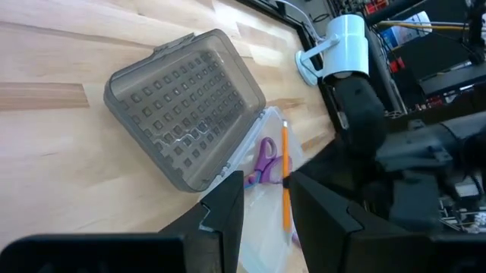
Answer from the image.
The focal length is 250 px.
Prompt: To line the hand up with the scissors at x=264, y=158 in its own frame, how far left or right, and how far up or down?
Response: right: 17 millimeters; down: 93 millimeters

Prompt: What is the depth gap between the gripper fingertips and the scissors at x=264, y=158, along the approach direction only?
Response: 232 millimeters

